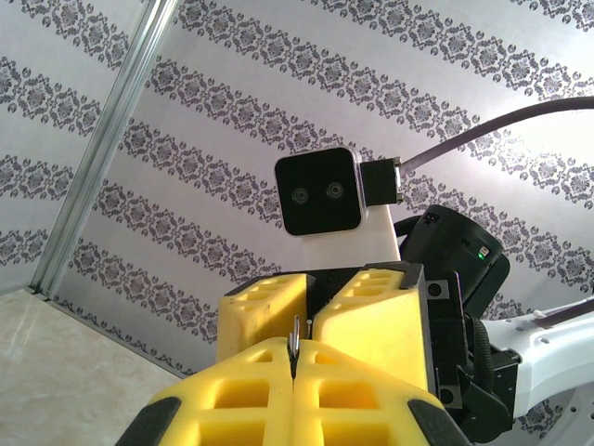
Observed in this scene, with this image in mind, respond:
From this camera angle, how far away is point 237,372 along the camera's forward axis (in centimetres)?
7.4

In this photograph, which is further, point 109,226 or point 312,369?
point 109,226

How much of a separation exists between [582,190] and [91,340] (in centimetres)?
89.0

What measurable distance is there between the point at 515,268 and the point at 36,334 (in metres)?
0.81

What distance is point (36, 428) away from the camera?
418mm

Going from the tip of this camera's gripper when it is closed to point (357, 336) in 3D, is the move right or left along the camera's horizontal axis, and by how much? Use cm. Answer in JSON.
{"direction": "right", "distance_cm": 1.7}

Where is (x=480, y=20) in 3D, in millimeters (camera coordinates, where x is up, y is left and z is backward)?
(364, -337, -641)

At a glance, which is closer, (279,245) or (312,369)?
(312,369)

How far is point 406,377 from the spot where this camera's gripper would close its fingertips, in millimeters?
35

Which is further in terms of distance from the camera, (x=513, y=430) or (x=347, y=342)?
(x=513, y=430)

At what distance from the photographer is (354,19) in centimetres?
66.7

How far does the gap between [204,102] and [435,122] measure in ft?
1.43

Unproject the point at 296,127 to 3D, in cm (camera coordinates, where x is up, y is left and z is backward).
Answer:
(18.4, -1.1, -68.7)

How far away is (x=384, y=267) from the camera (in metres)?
0.15

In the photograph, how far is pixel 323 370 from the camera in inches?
2.93

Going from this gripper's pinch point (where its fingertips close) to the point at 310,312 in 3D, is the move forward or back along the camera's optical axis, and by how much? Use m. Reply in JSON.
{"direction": "forward", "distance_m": 0.061}

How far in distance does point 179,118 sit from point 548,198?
2.284ft

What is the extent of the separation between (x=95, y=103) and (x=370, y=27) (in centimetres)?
52.9

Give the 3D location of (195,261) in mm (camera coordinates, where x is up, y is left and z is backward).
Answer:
(-70, 188, -720)

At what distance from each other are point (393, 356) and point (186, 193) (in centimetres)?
66.5

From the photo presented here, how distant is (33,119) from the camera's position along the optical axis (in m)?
0.57

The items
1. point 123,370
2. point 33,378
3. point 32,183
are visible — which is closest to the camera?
point 33,378

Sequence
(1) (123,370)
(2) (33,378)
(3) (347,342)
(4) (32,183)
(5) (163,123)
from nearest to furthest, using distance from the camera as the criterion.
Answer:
(3) (347,342), (2) (33,378), (1) (123,370), (4) (32,183), (5) (163,123)

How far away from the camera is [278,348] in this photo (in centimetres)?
8.4

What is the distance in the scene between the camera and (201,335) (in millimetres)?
722

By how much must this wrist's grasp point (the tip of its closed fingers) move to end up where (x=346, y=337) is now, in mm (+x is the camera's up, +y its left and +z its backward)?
(5, -14, -3)

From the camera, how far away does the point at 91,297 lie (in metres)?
0.75
